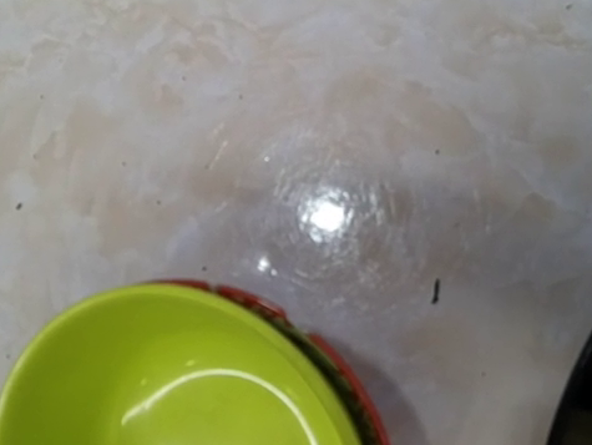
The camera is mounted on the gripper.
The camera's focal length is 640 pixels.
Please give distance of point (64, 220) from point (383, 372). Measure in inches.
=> They're about 5.3 inches apart.
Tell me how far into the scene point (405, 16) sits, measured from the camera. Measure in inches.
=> I'd say 8.8 inches.
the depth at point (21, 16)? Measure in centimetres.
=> Estimated at 26.2 centimetres.
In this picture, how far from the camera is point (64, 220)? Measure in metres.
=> 0.240 metres, roughly.
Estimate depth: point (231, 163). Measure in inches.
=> Somewhere near 9.0 inches.
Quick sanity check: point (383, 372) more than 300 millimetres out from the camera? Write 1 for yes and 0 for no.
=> 0
